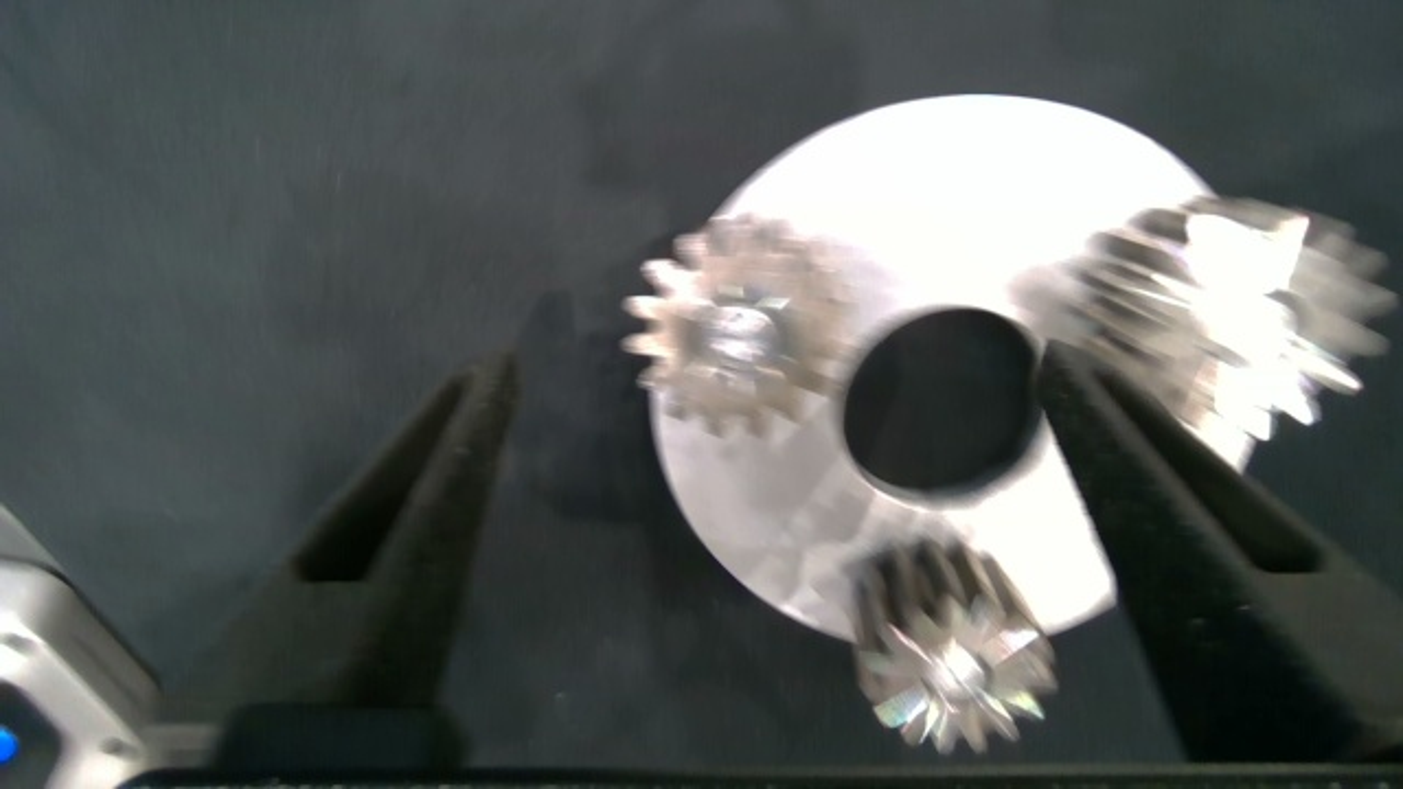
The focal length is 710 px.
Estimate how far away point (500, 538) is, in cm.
19.6
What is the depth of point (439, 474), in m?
0.091
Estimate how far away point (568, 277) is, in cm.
16.9
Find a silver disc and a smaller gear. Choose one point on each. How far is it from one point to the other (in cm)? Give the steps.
Silver disc: at (961, 187), depth ≈ 14.7 cm
Smaller gear: at (742, 314), depth ≈ 14.7 cm
Gap across the image ≈ 5.3 cm
Depth gap = 14.7 - 14.7 = 0.0 cm
Distance = √(gap across the image² + depth gap²) = √(5.3² + 0.0²) = 5.3 cm
